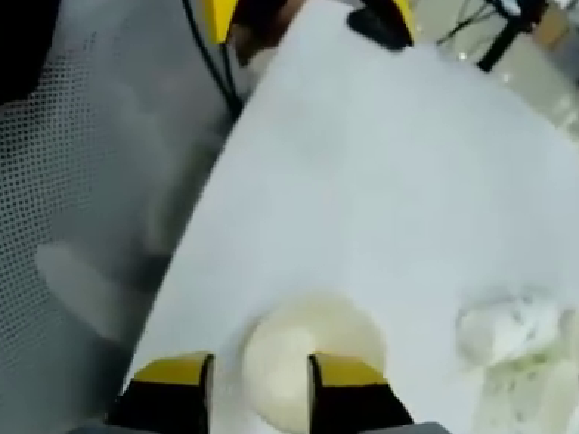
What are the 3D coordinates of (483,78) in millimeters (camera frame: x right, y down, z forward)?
(359, -246, 451)

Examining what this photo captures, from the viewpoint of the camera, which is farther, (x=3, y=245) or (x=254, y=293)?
(x=254, y=293)

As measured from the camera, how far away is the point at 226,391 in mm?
196

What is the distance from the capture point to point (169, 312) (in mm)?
210

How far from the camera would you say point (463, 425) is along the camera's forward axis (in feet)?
0.702

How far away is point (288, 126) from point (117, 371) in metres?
0.278

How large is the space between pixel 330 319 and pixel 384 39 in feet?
1.365

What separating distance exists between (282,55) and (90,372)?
389 millimetres

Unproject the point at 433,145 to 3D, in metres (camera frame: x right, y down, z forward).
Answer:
(0.171, -0.083, 0.337)

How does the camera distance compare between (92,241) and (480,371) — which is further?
(480,371)

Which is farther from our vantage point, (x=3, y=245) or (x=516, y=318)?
(x=516, y=318)

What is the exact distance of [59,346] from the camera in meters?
0.169

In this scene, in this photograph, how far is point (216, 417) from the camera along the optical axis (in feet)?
0.612

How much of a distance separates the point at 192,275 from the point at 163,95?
143mm

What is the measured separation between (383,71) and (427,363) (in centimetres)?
34.8

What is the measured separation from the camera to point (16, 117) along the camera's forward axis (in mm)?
120

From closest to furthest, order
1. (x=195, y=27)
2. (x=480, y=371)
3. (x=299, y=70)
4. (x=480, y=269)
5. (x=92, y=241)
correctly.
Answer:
(x=92, y=241), (x=195, y=27), (x=480, y=371), (x=480, y=269), (x=299, y=70)

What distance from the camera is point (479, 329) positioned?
22.4 cm

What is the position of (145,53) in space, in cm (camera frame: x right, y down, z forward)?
(-10.2, -12.0, 18.9)

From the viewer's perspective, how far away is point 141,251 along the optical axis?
236 millimetres

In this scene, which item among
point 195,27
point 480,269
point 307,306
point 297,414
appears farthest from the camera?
point 480,269

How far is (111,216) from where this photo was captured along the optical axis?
0.670ft

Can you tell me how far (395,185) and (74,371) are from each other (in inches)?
12.98
